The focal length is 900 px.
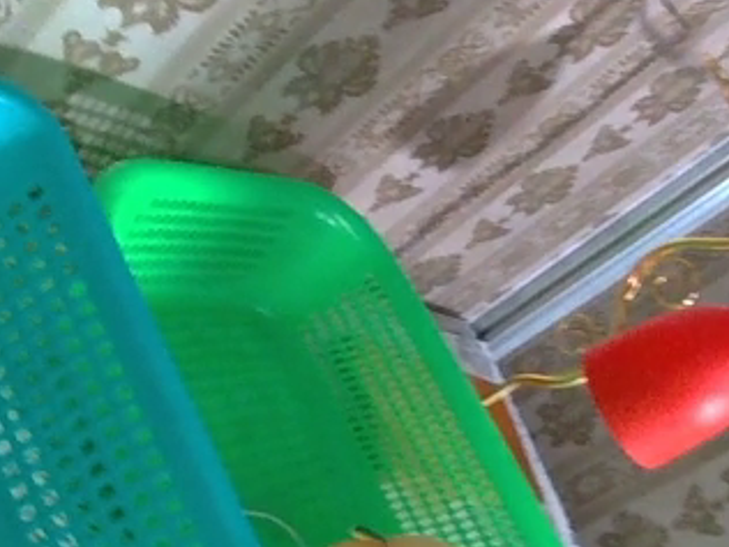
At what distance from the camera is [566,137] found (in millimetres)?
742

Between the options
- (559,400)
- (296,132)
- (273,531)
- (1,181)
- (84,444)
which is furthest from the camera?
(559,400)

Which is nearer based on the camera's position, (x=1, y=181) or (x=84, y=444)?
(x=84, y=444)

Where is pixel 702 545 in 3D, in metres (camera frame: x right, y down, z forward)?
(0.305, 0.245, 0.808)

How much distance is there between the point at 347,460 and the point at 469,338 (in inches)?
13.18

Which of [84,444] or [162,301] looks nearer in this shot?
[84,444]

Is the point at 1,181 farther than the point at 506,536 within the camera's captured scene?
No

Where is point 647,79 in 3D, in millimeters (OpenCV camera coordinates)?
(225, -154, 710)

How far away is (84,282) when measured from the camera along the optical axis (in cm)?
40.5

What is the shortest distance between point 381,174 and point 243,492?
279 mm

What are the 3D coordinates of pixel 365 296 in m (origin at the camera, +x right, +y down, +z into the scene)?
(0.001, 0.016, 0.625)

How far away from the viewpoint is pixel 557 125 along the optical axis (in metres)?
0.724

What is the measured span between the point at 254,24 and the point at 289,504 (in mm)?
289

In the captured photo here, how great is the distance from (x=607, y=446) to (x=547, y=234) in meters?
0.217

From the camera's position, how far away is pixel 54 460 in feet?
1.301

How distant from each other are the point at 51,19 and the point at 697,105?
54.0 centimetres

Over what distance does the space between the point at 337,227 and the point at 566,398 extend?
16.31 inches

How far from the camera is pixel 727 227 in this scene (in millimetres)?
848

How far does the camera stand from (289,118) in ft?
1.988

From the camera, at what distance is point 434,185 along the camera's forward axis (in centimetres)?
73.5

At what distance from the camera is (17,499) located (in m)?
0.400

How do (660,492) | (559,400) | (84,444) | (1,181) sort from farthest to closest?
(559,400) → (660,492) → (1,181) → (84,444)

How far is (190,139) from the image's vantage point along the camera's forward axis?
58.9 cm
